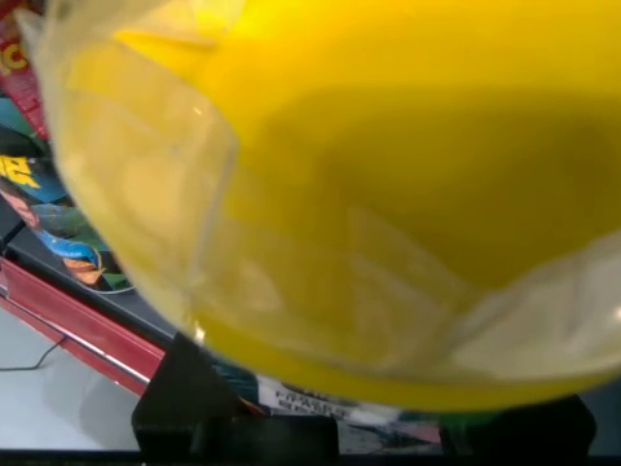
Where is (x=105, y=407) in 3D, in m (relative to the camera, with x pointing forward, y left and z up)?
(1.124, 0.548, -0.464)

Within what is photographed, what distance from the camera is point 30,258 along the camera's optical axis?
12.33 inches

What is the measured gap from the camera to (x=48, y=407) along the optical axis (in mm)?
1126

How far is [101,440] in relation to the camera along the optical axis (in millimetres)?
1084

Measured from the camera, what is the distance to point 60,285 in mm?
304

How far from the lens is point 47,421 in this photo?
111.1 centimetres

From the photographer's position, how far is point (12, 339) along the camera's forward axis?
1.195 meters

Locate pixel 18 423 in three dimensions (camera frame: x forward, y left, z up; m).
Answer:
(1.109, 0.772, -0.505)

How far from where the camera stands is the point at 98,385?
3.752 feet

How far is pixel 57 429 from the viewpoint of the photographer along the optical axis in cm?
110.5

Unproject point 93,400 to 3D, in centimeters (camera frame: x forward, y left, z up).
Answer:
(112.8, 58.1, -44.9)

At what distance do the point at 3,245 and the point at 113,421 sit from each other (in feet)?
3.186

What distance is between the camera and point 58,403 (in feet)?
3.708
